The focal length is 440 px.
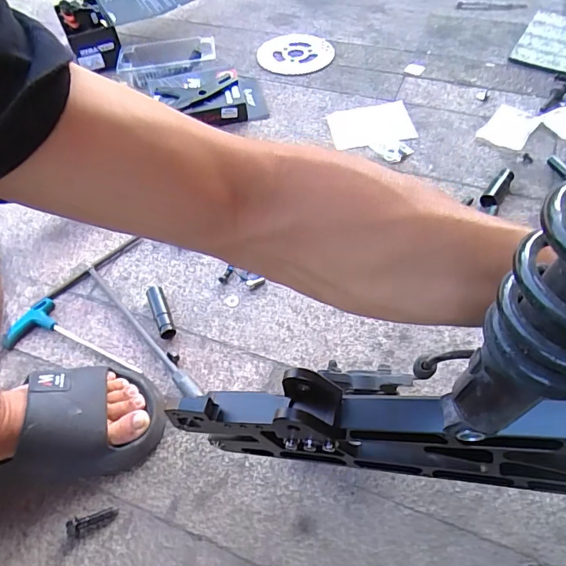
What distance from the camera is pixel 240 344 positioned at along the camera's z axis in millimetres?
568

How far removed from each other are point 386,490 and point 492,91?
75.3 centimetres

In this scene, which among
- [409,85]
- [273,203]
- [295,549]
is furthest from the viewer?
[409,85]

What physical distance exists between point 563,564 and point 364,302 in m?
0.36

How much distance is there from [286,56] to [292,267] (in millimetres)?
860

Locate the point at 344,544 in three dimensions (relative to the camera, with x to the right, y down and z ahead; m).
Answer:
(0.060, 0.254, 0.437)

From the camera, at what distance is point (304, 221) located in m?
0.24

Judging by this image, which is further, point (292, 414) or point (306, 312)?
point (306, 312)

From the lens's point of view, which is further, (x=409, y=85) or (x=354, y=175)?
(x=409, y=85)

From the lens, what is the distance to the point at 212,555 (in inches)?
17.35

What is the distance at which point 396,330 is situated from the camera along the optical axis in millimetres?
561

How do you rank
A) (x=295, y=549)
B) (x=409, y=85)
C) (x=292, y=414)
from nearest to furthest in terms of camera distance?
(x=292, y=414)
(x=295, y=549)
(x=409, y=85)

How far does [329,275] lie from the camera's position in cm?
24.8

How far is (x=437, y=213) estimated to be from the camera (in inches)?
9.43

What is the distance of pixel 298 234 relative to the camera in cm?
24.0

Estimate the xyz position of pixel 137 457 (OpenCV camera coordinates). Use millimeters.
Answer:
(-158, 188, 487)

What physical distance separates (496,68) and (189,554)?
982 mm

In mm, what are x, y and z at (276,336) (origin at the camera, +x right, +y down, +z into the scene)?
(-8, 68, 570)

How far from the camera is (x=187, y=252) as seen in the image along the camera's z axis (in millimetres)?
648

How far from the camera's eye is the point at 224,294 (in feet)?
2.02

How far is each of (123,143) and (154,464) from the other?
1.330 ft

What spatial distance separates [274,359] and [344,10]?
36.85 inches

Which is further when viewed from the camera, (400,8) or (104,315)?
(400,8)
